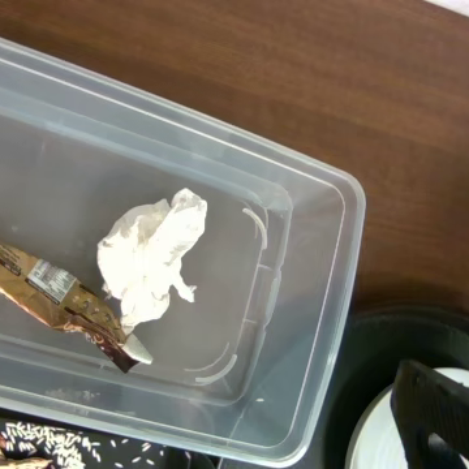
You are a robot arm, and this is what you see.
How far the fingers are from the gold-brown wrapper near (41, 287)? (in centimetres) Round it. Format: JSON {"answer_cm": 23}
